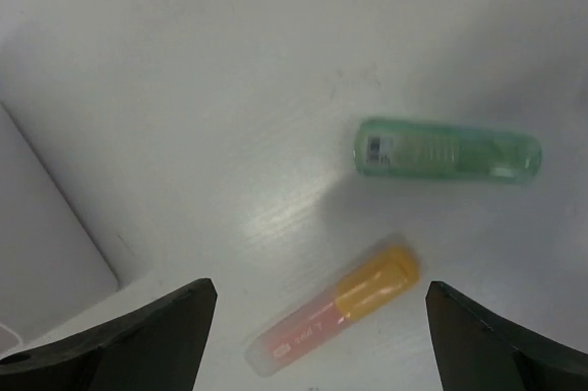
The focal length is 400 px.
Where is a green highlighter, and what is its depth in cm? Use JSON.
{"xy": [392, 147], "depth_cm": 18.9}
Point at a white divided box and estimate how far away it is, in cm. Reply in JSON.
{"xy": [55, 273], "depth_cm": 22.4}
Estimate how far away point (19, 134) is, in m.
0.24
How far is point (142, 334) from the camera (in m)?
0.10
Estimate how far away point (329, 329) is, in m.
0.23
